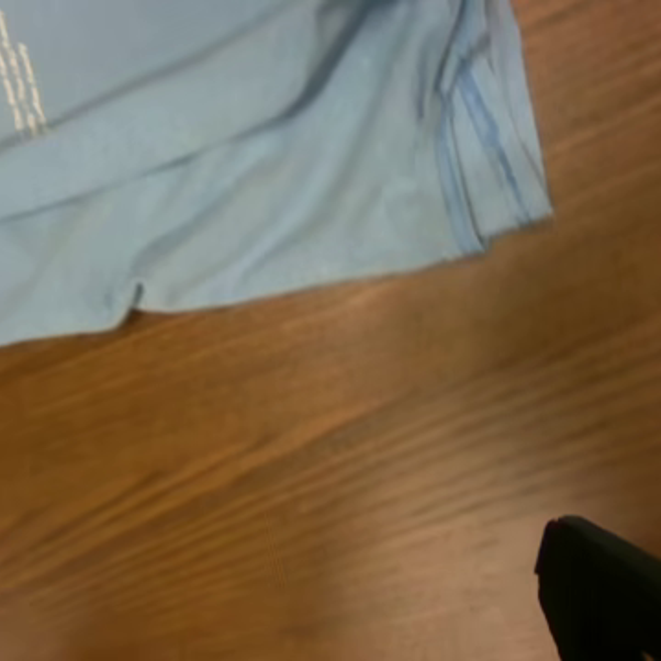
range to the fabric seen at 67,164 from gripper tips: 29.4 centimetres
